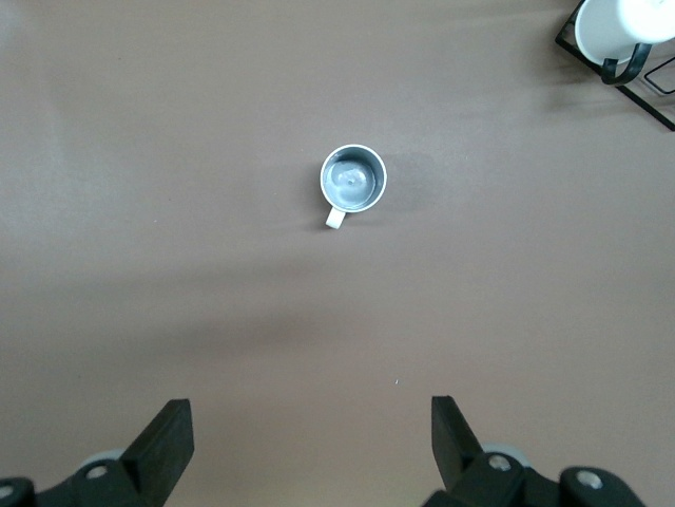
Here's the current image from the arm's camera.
Prompt: What's the depth of the surface at x=495, y=220 in this frame, in inches?
Response: The z-distance from the camera to the surface at x=495, y=220 is 23.8 inches.

Prompt: At which pixel can you see any cup, and how far away, in inches?
Response: x=352, y=180, 23.2 inches

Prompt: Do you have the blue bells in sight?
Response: no

